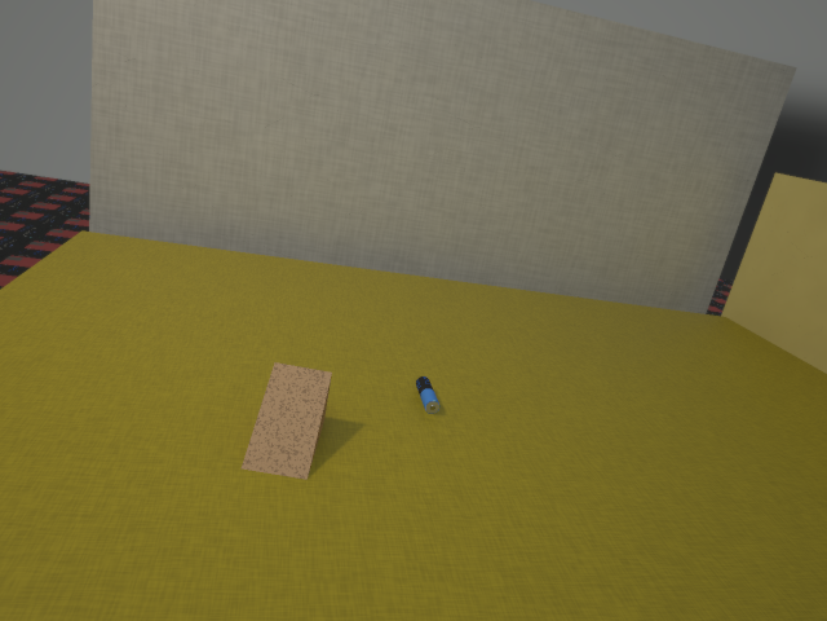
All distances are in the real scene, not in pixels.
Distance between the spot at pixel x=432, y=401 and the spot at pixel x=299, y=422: 0.141 metres
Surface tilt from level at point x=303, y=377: 28 degrees
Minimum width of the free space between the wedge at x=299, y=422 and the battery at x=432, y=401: 0.097 metres
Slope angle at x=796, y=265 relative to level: 90 degrees
